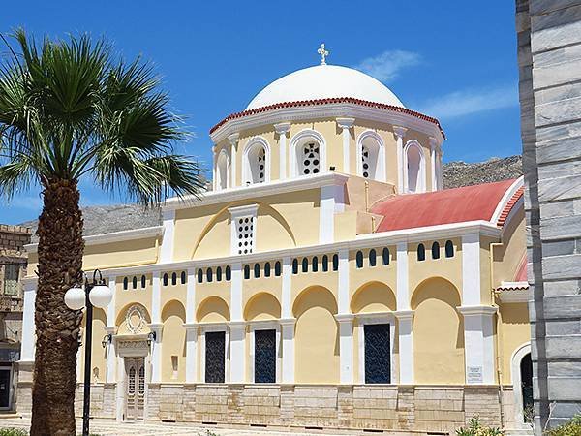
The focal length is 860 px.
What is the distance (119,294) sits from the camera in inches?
1139

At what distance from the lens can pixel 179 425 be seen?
25.9m

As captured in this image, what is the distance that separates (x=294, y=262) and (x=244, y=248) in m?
2.28

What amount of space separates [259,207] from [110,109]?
1239 cm

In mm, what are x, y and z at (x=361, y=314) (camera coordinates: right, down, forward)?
(1866, 2526, 22625)

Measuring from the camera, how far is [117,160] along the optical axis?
1368 centimetres

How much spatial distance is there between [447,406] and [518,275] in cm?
366

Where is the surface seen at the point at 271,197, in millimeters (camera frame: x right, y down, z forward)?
(-558, -615, 25484)

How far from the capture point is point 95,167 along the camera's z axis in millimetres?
13484

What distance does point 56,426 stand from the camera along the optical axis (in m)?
12.6

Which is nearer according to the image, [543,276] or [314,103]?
[543,276]

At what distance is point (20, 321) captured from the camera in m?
36.0

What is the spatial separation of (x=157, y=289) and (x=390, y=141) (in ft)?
28.8

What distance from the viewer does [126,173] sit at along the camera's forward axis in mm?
13875

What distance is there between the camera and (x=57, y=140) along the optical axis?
13.4m

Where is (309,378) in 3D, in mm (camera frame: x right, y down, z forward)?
(515, 4369, 23531)

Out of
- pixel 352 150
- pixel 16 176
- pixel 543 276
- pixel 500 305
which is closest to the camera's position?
pixel 543 276

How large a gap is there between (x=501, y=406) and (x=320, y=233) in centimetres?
687

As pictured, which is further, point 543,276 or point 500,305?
point 500,305

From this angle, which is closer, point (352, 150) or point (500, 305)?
point (500, 305)

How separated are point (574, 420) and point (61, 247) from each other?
7972 mm

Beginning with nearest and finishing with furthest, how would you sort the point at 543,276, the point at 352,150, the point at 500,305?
the point at 543,276
the point at 500,305
the point at 352,150

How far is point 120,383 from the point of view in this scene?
92.6 ft
